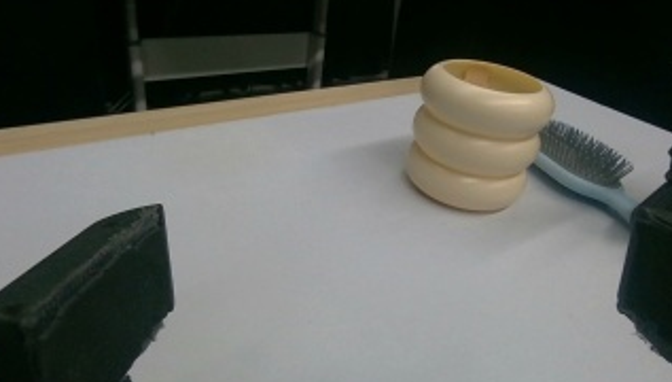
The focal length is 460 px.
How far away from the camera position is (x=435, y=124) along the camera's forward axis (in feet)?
1.134

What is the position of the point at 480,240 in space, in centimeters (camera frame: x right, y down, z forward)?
(10.6, 3.7, 33.4)

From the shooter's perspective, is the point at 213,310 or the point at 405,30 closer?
the point at 213,310

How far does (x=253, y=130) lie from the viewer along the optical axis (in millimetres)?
443

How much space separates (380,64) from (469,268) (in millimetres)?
2380

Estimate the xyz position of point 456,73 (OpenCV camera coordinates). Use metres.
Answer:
(0.102, -0.099, 0.381)

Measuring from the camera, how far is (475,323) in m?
0.263

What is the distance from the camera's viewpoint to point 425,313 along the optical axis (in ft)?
0.868

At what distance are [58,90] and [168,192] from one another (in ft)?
4.005

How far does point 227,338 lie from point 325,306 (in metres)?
0.056

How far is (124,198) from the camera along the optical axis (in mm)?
326

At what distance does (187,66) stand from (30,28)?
0.531m

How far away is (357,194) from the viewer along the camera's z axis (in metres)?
0.368

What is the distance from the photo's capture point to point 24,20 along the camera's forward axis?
1.200 m

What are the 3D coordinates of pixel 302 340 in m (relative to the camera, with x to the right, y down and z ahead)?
(-0.017, 0.077, 0.238)

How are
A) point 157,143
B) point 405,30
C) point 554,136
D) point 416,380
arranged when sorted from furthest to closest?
1. point 405,30
2. point 554,136
3. point 157,143
4. point 416,380

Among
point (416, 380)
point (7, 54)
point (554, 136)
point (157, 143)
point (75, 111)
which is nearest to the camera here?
point (416, 380)

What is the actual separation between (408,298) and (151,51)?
5.119 feet

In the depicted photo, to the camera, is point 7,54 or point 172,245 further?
point 7,54

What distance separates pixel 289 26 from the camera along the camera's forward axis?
1878 mm

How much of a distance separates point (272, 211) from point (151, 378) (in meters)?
0.147

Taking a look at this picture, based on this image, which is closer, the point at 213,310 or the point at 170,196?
the point at 213,310

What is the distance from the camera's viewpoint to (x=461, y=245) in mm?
325
